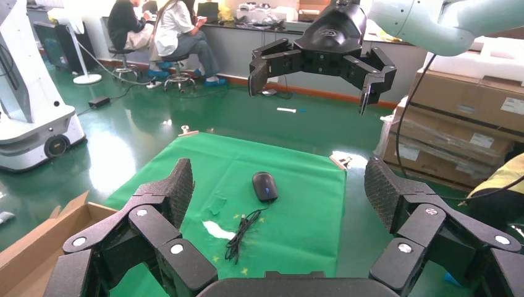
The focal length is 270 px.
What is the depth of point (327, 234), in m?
0.623
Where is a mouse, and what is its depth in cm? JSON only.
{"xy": [264, 186], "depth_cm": 71.7}
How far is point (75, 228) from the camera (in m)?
0.560
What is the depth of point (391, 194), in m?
0.125
